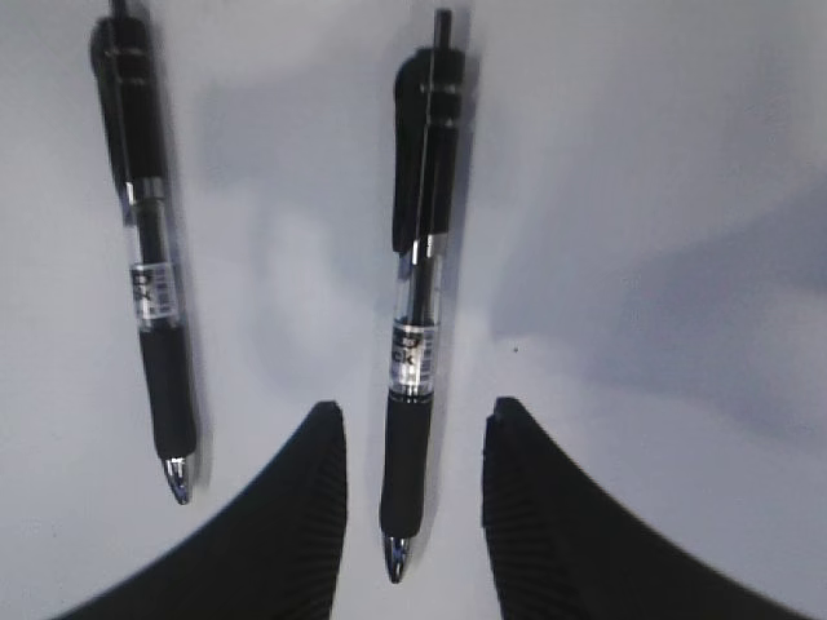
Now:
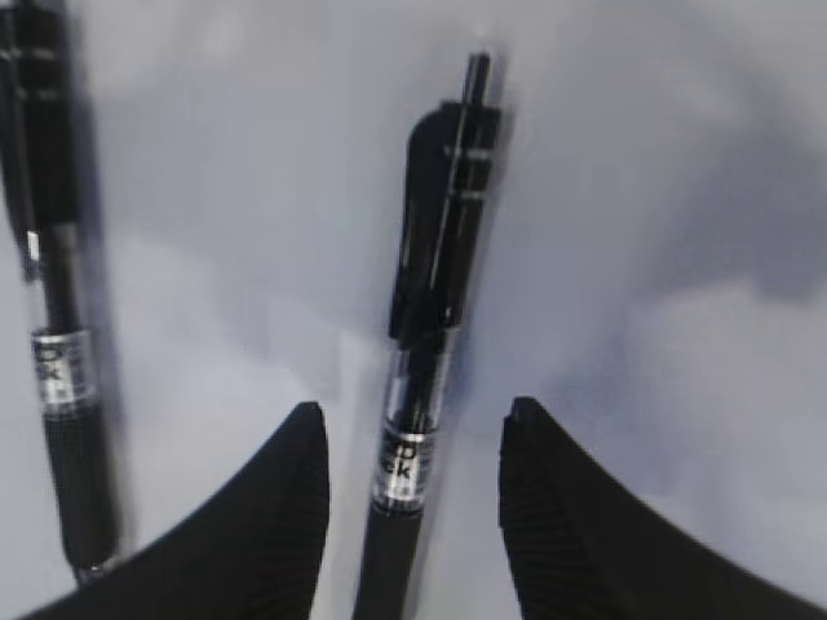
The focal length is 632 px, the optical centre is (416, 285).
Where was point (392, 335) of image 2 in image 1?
[394, 248]
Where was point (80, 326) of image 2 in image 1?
[165, 258]
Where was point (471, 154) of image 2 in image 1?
[442, 89]
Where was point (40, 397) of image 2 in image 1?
[136, 314]
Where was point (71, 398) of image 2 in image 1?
[159, 315]
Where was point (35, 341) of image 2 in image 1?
[132, 270]
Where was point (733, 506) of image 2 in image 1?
[701, 387]
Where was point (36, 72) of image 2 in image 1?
[129, 65]
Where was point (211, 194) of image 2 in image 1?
[256, 148]
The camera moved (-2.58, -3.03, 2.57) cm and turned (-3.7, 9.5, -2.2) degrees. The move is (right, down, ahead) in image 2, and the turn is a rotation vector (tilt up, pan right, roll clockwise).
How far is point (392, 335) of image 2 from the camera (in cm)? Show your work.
In image 1: (394, 248)
Lens distortion: small
Corrected for the turn = (394, 248) rotated by (3.7, -9.5, 2.2) degrees = (289, 203)
Shift in y = 203 − 335 = -132 px
Pixels from centre = 203 − 285 = -82 px
Depth = (focal length × move down − pixels from centre × move ahead) / shift = (632 × (-3.03) − (-82) × 2.57) / (-132) = (-1914.96 − (-210.74)) / (-132) = -1704.22 / (-132) = 12.9 cm
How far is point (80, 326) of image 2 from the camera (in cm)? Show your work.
In image 1: (165, 258)
Lens distortion: small
Corrected for the turn = (165, 258) rotated by (3.7, -9.5, 2.2) degrees = (34, 200)
Shift in y = 200 − 326 = -126 px
Pixels from centre = 200 − 285 = -85 px
Depth = (focal length × move down − pixels from centre × move ahead) / shift = (632 × (-3.03) − (-85) × 2.57) / (-126) = (-1914.96 − (-218.45)) / (-126) = -1696.51 / (-126) = 13.5 cm
